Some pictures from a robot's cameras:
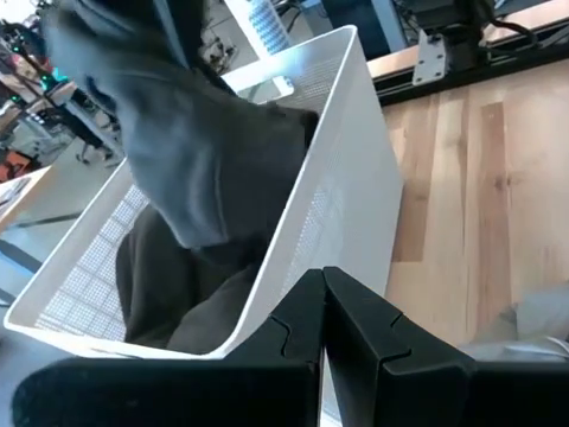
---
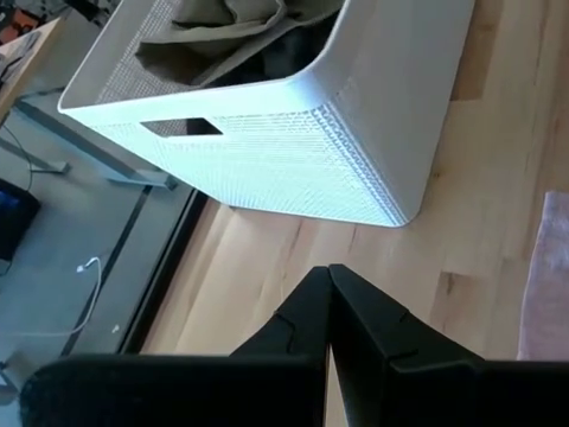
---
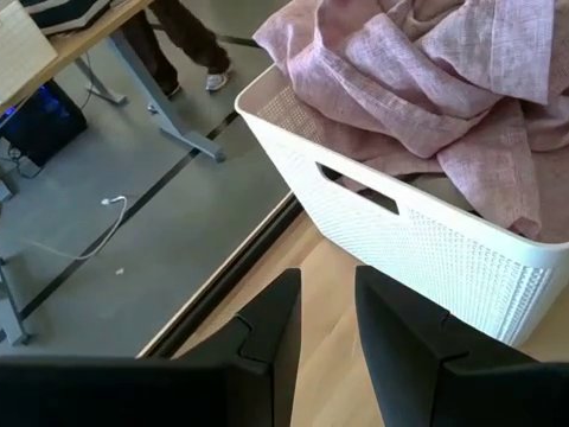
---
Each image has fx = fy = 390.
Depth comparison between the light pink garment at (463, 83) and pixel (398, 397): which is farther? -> The light pink garment at (463, 83).
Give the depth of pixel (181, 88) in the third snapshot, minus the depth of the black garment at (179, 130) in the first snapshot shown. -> 254.2 centimeters.
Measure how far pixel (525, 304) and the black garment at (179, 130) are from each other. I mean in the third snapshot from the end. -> 32.1 centimeters.
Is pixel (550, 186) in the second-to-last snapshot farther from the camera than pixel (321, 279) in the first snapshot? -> Yes.
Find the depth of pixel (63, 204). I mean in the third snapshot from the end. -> 384.6 centimeters.
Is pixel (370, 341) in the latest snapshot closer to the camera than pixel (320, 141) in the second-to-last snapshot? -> Yes.
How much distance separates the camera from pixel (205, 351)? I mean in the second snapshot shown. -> 41.6 centimeters.
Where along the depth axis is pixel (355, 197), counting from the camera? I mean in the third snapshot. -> 30.8 centimeters.
